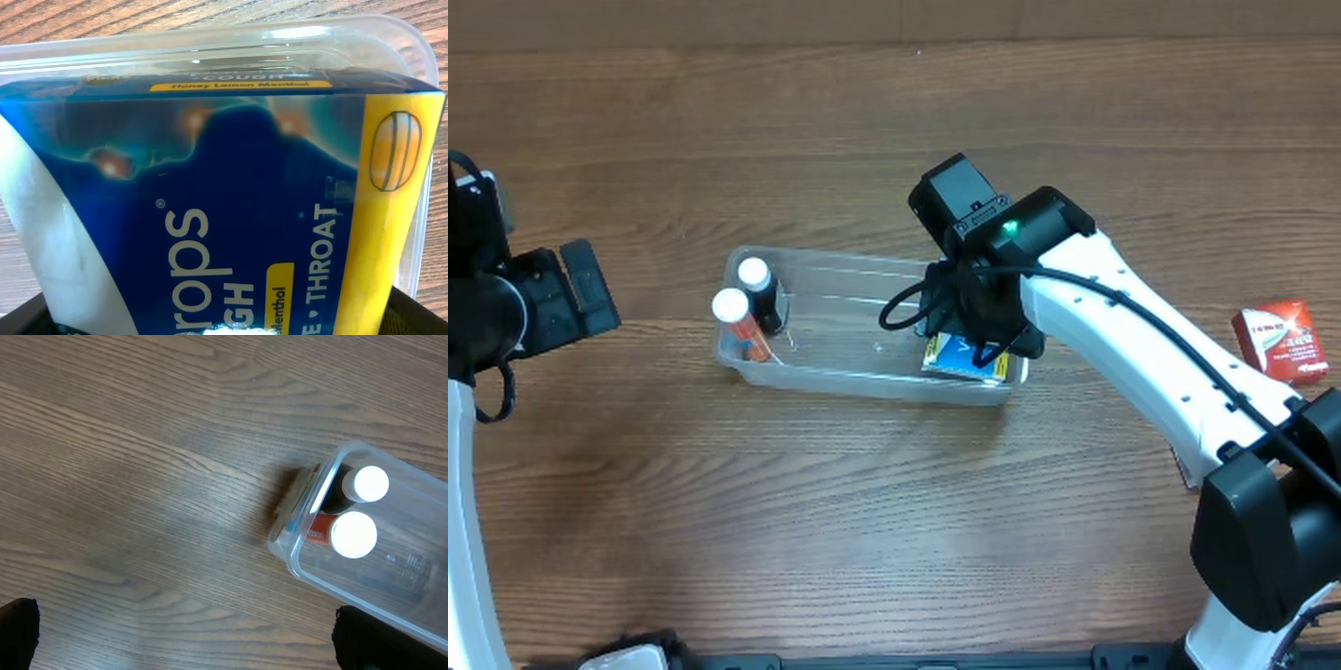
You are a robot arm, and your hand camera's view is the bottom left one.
Determine the axial distance between the fingertips and the container at column 422, row 577. No need to be exact. Answer in a sentence.

Depth-wise, along the approach, the container at column 422, row 577 lies in front of the fingers by 23cm.

For the next grasp on the container at column 422, row 577, shift left or shift right? Answer in a sentence.

To reach the container at column 422, row 577, the hand has to go right.

